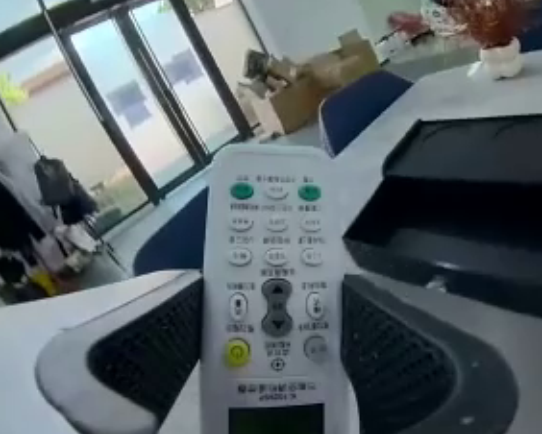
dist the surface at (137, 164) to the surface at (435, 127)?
3.53 m
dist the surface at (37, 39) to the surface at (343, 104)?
3.59 m
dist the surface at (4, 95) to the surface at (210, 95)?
2.52 m
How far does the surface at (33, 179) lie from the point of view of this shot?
2.31 m
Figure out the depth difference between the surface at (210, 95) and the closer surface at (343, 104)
2.76 m
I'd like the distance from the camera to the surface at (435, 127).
0.41 m
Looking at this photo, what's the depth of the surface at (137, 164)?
3.35 m
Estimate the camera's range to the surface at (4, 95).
2.34 m
